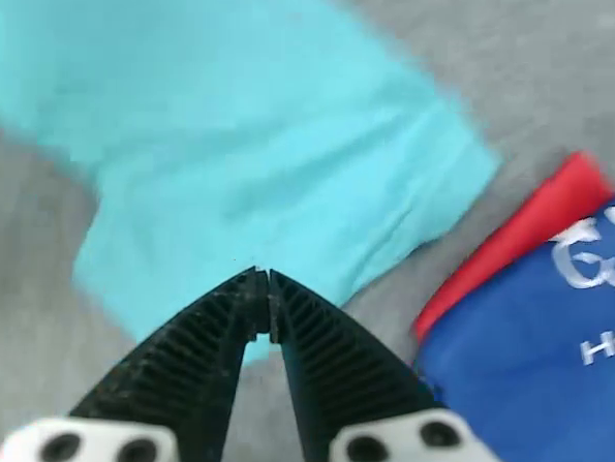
- what is distance between the teal cloth seen at (280, 165) and the blue shirt seen at (550, 331)
A rough figure will do.
- 0.17 m
- Give me the range from the camera to point (18, 133). A rough figure will do.
- 0.23 m
- What's the distance between point (208, 94) and point (361, 457)? A rough figure will do.
- 0.20 m
